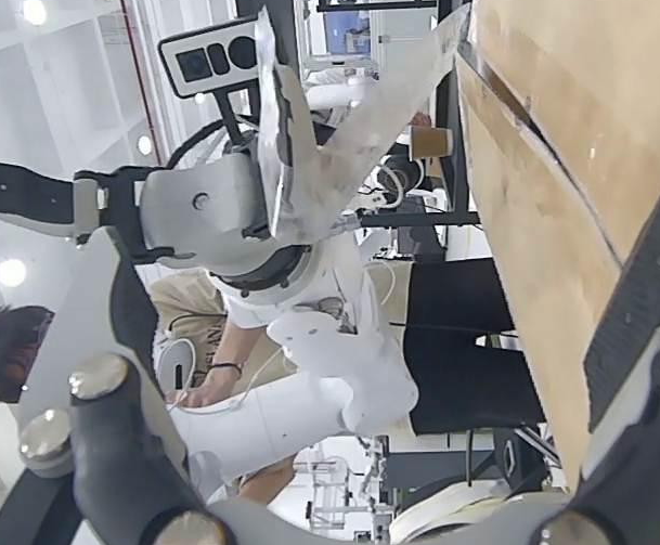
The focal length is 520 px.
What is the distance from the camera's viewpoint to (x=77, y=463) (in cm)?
8.0

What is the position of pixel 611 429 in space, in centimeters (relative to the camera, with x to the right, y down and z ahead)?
(4.0, 2.4, 7.6)

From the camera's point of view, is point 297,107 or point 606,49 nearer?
point 606,49

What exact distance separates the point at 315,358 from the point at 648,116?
366mm

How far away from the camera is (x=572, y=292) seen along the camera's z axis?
176 millimetres

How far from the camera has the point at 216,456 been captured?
639mm

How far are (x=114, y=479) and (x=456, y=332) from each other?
899 mm

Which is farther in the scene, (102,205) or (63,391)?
(102,205)

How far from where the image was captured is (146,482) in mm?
75

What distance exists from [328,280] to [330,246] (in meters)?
0.026

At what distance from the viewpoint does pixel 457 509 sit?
1445 mm

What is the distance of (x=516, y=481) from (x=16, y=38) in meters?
5.297

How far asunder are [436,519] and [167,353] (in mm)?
842

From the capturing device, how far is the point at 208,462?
0.629 metres

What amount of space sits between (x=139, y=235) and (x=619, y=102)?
0.217 m

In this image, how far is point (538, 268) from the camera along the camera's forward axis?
0.213 m

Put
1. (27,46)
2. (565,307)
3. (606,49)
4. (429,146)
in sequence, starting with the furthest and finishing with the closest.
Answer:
1. (27,46)
2. (429,146)
3. (565,307)
4. (606,49)

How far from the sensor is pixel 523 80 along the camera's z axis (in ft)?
0.649

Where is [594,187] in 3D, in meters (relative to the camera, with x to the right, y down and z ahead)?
(0.077, -0.022, 0.146)

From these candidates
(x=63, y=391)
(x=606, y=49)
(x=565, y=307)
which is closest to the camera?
(x=63, y=391)

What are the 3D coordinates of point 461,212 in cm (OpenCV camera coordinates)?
(21.5, -8.8, 88.4)

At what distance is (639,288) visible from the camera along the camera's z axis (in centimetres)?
8.7

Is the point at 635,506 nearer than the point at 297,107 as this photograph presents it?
Yes
